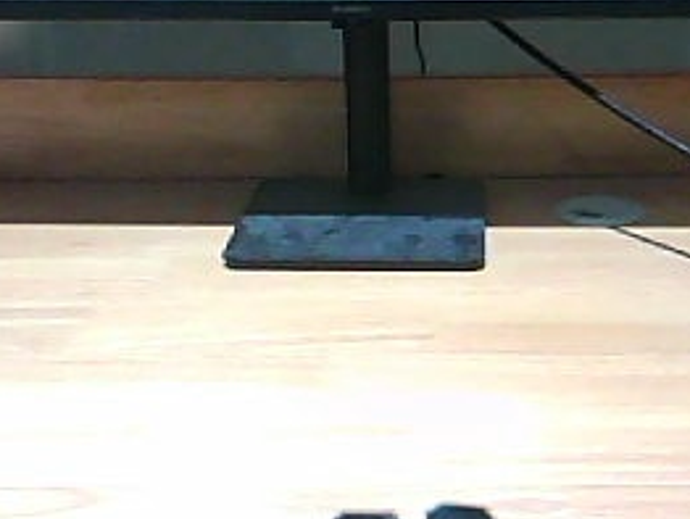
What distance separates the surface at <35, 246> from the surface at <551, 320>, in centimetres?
Roughly 36.0 cm.

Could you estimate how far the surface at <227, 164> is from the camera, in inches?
40.5 in from the camera.

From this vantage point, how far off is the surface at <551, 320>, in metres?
About 0.766 m.

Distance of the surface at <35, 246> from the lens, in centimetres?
89.9 cm.

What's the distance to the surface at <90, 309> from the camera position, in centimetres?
78.8 cm.

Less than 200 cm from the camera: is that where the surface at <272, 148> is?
Yes

